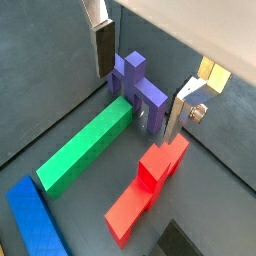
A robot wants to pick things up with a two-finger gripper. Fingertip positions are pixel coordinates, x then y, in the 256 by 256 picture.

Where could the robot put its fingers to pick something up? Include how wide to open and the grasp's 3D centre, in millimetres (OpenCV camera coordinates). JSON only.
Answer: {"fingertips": [[79, 130], [106, 162]], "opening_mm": 86, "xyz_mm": [-67, 25, 321]}

